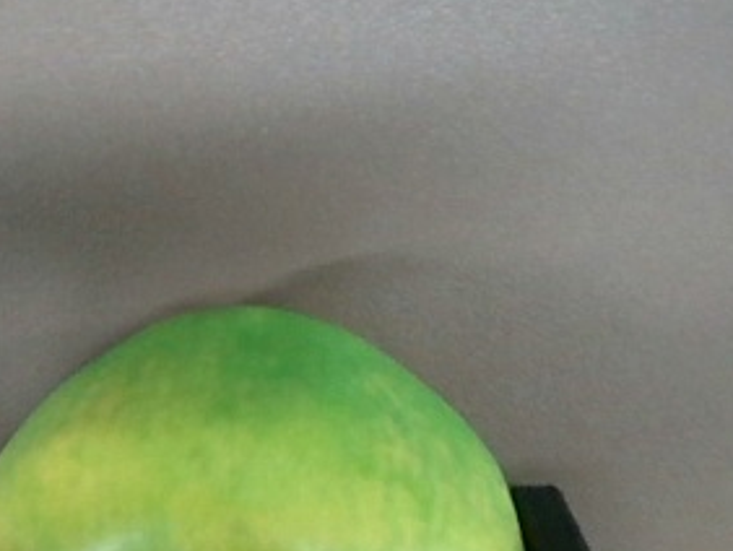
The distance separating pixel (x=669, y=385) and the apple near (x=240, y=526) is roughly 3.7 inches.
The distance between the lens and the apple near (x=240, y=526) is 4.6 inches.
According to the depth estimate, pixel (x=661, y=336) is 7.1 inches from the camera.
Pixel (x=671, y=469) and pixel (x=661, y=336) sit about 1.0 inches from each other.
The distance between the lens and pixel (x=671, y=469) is 7.3 inches.
